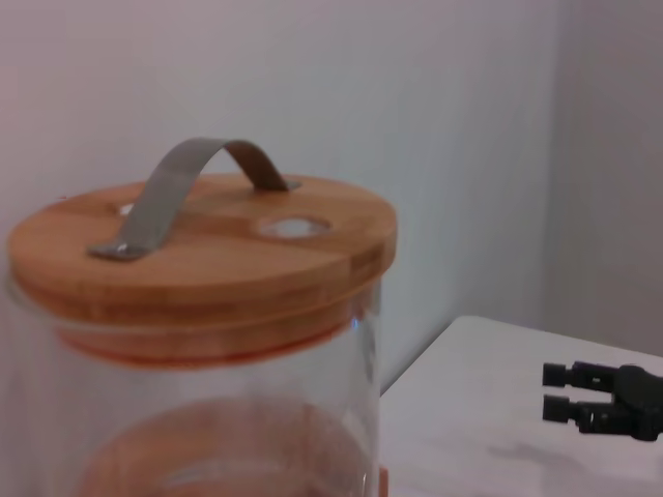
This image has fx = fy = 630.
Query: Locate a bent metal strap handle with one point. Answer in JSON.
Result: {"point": [171, 198]}
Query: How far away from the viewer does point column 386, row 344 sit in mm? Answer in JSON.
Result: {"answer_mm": 629}
